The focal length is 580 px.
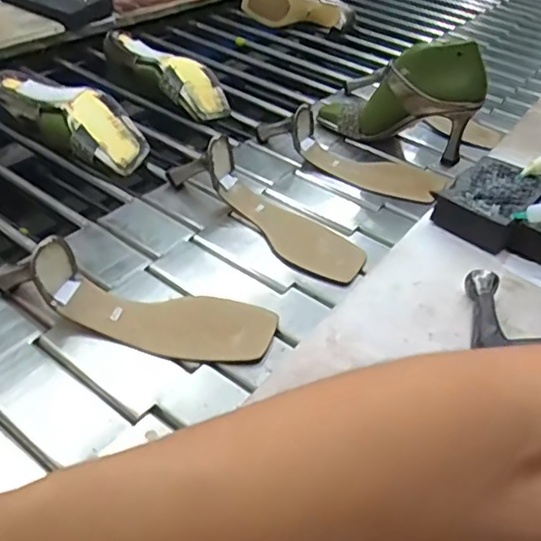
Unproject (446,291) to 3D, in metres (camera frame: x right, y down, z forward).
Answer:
(0.156, 0.018, 0.513)

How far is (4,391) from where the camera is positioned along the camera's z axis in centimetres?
46.7

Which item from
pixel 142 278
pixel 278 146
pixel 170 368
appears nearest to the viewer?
pixel 170 368

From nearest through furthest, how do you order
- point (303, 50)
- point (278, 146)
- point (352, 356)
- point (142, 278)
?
1. point (352, 356)
2. point (142, 278)
3. point (278, 146)
4. point (303, 50)

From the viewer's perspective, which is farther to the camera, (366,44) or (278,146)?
(366,44)

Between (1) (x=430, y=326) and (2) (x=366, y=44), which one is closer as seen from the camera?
(1) (x=430, y=326)

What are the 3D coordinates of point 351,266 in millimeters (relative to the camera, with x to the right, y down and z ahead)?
(83, -4, 596)

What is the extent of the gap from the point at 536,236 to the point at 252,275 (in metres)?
0.275

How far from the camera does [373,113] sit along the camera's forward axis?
79.4 cm

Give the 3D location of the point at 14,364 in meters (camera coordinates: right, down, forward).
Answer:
(-0.209, 0.076, 0.486)

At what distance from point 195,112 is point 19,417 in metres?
0.512

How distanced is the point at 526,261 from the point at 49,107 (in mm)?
580

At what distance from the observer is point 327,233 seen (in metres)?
0.640

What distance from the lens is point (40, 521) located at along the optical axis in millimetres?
238

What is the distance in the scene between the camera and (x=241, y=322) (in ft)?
1.760

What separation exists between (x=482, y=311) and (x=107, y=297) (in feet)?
1.068

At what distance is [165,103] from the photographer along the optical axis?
33.24 inches

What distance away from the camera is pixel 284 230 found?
2.085 feet

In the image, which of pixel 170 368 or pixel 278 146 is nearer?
pixel 170 368

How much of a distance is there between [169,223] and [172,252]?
5.1 centimetres

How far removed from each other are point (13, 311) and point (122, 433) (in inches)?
6.72

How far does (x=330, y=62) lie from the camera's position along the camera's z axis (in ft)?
3.427

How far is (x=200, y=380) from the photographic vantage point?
0.485 metres
